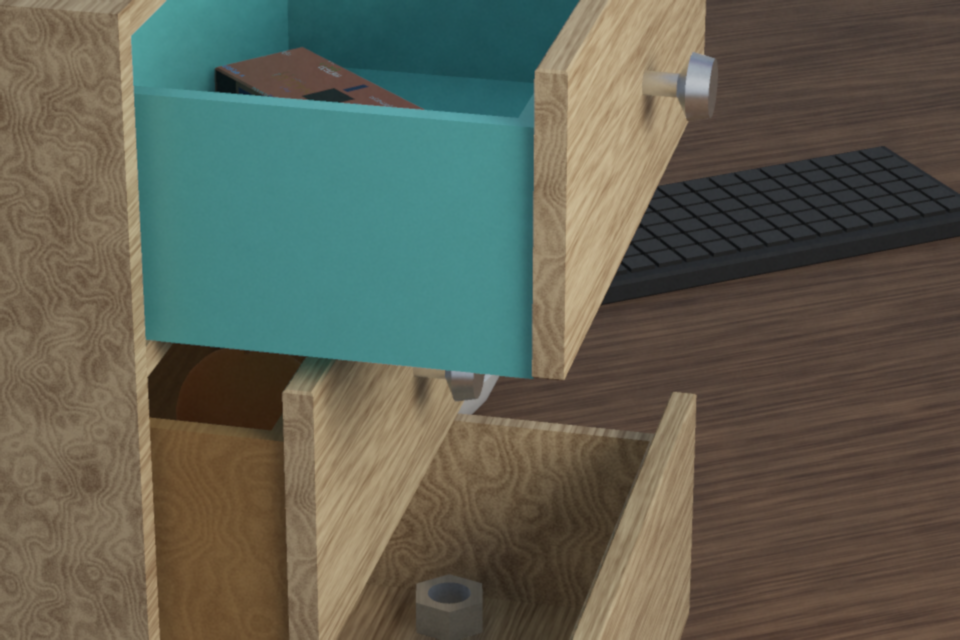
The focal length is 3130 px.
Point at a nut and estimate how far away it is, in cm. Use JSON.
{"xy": [449, 608], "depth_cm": 150.5}
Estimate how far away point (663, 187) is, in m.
2.031
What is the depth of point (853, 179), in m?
2.044
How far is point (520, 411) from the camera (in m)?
1.772
